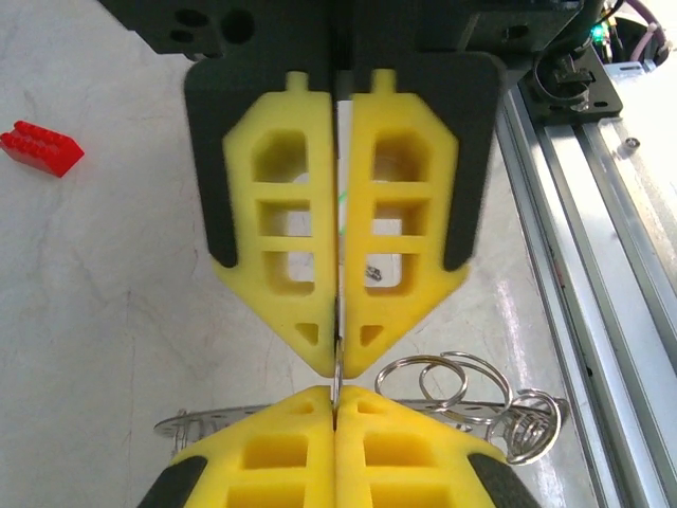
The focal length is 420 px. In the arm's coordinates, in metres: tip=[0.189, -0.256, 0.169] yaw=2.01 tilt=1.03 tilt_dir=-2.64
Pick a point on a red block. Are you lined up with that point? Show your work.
Red block: at (40, 148)
Spot straight below the gripper: (367, 475)
Error right in the image ≈ -0.261 m
Error up in the image ≈ 0.246 m
Image right, in the arm's axes = (cos(yaw), sin(yaw)) = (cos(2.01), sin(2.01)) = (-0.425, 0.905)
Image up, in the arm's axes = (-sin(yaw), cos(yaw)) = (-0.905, -0.425)
Move = error right × image right + error up × image up = -0.261 × (-0.425, 0.905) + 0.246 × (-0.905, -0.425) = (-0.112, -0.341) m
Target = tip + move = (0.189, -0.256) + (-0.112, -0.341) = (0.077, -0.597) m
Distance to move = √((-0.112)² + (-0.341)²) = 0.359 m
Lined up (within 0.02 m)? 0.359 ≥ 0.02, so no
